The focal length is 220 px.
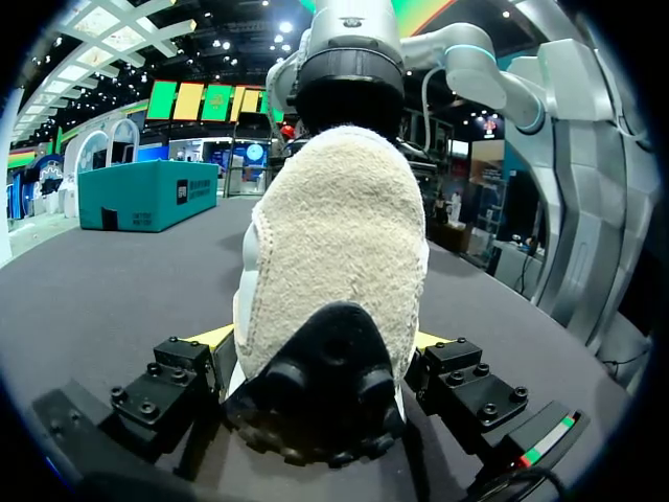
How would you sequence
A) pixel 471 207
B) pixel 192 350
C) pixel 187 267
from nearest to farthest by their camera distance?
1. pixel 192 350
2. pixel 187 267
3. pixel 471 207

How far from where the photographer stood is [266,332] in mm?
63

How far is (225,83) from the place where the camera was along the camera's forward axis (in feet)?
12.886

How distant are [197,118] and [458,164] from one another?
19.802 ft

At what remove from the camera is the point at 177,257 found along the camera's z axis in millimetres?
247

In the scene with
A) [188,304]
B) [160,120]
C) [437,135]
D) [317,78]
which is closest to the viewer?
[317,78]

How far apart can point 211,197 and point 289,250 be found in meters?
0.664

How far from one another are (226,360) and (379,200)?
0.093 m

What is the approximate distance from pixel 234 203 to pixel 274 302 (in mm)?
789

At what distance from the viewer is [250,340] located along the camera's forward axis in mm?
64

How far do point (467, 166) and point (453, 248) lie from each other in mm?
1692

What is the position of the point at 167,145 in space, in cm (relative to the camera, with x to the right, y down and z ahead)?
(-409.5, -267.9, 408.7)

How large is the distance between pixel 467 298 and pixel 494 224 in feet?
6.693

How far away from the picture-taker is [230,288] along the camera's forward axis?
20.4cm

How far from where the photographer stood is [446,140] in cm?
226.1

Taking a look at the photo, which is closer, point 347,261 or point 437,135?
point 347,261

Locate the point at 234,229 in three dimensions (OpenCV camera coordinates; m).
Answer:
(-0.184, -0.042, 0.409)

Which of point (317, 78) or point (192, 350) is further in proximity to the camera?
point (317, 78)

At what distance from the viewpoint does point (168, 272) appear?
0.207m

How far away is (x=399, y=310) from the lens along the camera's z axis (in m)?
0.066

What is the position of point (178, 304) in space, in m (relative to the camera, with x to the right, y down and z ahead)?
(-0.132, 0.048, 0.158)

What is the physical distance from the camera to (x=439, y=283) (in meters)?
0.272

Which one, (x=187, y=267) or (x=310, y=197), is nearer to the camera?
(x=310, y=197)
